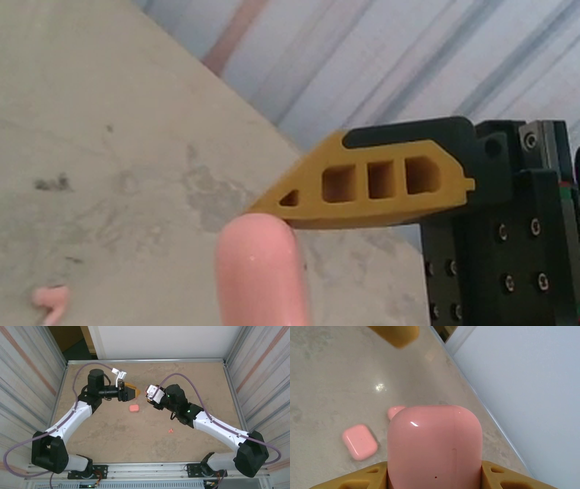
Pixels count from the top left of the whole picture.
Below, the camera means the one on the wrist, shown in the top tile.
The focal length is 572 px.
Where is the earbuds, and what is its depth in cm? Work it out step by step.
Location: (51, 307)
Endpoints: (49, 287), (53, 325)
Span in the image = sqrt((53 - 49)^2 + (325 - 287)^2) = 38 px
Actual span: about 2.5 cm
Depth = focal length * actual span / span in the image = 572 * 2.5 / 38 = 37.6 cm
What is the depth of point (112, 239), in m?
0.455
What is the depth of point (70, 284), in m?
0.407
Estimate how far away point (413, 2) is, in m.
0.683
